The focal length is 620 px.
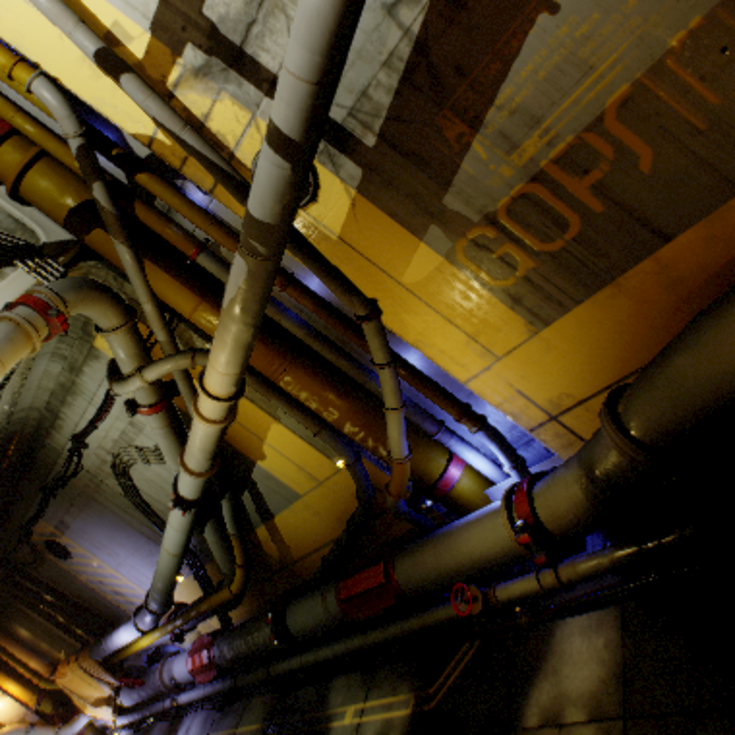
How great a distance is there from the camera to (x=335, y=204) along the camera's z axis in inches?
272

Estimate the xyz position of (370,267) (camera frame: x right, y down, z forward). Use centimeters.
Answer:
(0, -124, 740)

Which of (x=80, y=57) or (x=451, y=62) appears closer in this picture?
(x=451, y=62)

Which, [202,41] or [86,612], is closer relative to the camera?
[202,41]

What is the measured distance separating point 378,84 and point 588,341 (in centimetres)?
368

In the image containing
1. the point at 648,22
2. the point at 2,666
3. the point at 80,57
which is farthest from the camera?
the point at 2,666

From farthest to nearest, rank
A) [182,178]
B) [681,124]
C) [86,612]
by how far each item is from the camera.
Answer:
[86,612]
[182,178]
[681,124]

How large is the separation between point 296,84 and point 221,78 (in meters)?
1.91

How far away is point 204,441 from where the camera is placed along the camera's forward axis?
8767 millimetres

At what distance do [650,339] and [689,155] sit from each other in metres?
2.11

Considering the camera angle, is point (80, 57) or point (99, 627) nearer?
point (80, 57)

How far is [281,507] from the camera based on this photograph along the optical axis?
38.4ft

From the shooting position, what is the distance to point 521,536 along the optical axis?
24.7 feet

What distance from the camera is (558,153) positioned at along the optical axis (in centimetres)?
587

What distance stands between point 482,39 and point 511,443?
227 inches

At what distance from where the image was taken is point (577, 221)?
20.7ft

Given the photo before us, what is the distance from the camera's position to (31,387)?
446 inches

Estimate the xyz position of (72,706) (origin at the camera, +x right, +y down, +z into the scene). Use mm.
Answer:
(-9720, 10855, 20921)

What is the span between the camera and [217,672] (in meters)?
14.5

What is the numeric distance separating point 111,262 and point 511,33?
5.96 meters

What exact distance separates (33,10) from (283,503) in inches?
343

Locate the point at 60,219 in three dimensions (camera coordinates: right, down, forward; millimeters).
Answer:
(-4268, -2061, 7962)

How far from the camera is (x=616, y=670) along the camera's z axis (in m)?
6.62
